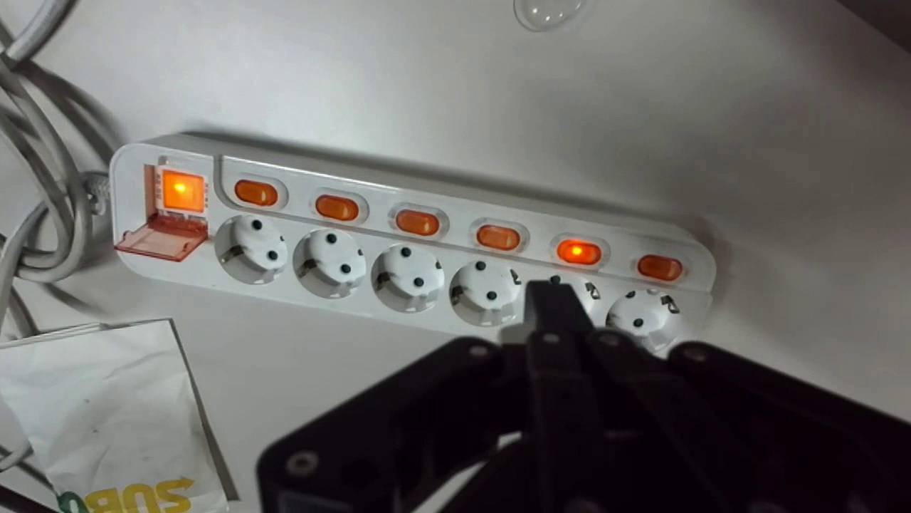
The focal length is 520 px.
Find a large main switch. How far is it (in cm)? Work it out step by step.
Location: (183, 190)
Endpoints: (161, 190), (204, 194)
Apparent size = √((204 − 161)² + (194 − 190)²) = 43 px
True size ≈ 2.3 cm
Distance = focal length × true size ÷ apparent size = 520 × 2.3 ÷ 43 = 27.8 cm
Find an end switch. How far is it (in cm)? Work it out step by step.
Location: (659, 266)
Endpoints: (638, 263), (682, 272)
Apparent size = √((682 − 638)² + (272 − 263)²) = 45 px
True size ≈ 2.4 cm
Distance = focal length × true size ÷ apparent size = 520 × 2.4 ÷ 45 = 27.7 cm
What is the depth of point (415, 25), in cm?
26.8
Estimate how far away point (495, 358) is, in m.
0.119
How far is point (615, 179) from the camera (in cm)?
29.0
